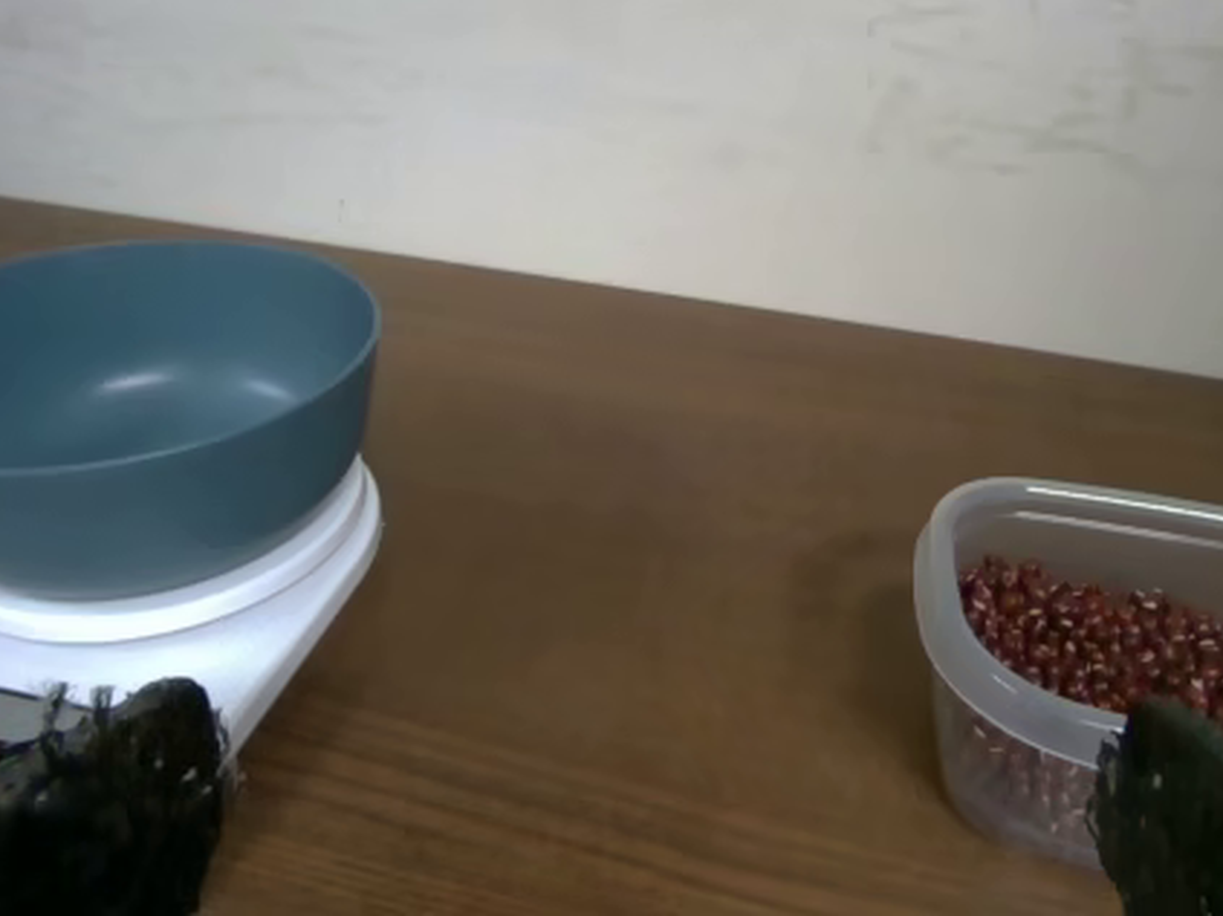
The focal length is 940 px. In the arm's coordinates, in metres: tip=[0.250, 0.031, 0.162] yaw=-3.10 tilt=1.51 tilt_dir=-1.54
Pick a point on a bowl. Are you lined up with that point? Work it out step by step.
Bowl: at (88, 408)
Spot straight below the gripper: below the image
Gap right in the image: about -0.226 m
Gap up in the image: about 0.256 m
Image right, in the arm's axes = (cos(yaw), sin(yaw)) = (cos(-3.10), sin(-3.10)) = (-0.999, -0.042)
Image up, in the arm's axes = (-sin(yaw), cos(yaw)) = (0.042, -0.999)
Move = gap right * image right + gap up * image up = -0.226 * (-0.999, -0.042) + 0.256 * (0.042, -0.999) = (0.237, -0.246) m
Target = tip + move = (0.250, 0.031) + (0.237, -0.246) = (0.487, -0.215) m
Length of the move = sqrt(0.237^2 + (-0.246)^2) = 0.342 m
Lined up (within 0.02 m)? 0.342 >= 0.02, so no
